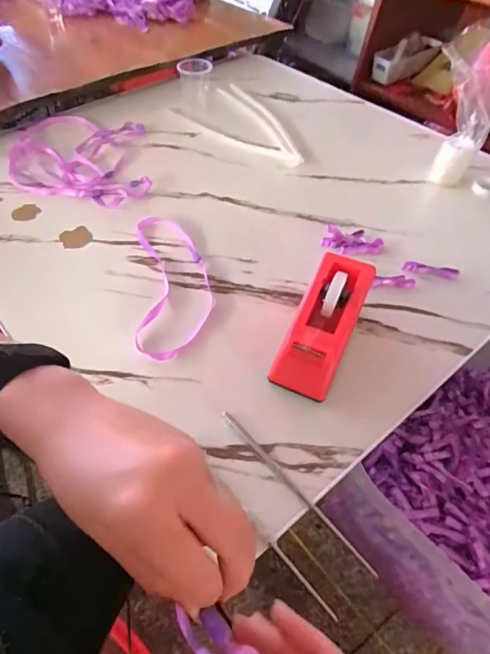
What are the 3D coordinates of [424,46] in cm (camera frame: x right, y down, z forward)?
(65.7, -106.5, 178.0)

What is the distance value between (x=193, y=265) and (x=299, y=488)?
0.309 meters

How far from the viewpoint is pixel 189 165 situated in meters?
0.751

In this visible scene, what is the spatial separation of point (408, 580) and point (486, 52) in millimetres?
701

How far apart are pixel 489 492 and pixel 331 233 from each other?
1.411 ft

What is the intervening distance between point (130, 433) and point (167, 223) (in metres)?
0.457

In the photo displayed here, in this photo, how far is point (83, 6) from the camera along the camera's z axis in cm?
106.6

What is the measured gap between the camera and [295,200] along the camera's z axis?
0.741 meters

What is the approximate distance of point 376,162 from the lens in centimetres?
83.5

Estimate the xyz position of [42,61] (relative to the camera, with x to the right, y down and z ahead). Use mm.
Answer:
(-433, -546, 853)

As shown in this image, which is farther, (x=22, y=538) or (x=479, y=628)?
(x=479, y=628)

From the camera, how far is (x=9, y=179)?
646 millimetres

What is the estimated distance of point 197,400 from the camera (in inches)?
16.43

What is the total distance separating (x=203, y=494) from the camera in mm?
172

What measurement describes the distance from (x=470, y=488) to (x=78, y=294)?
1.990 feet

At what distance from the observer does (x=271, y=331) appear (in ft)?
1.602

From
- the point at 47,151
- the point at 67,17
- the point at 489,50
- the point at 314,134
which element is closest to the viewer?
the point at 489,50

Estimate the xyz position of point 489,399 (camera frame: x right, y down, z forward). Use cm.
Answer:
(39.7, 12.7, 75.0)

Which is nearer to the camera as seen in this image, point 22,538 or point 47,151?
point 22,538

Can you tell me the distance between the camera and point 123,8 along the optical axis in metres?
1.047

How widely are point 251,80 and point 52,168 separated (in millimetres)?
511

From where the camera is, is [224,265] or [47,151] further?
[47,151]

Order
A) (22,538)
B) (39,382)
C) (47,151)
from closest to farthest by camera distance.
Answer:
(39,382) < (22,538) < (47,151)
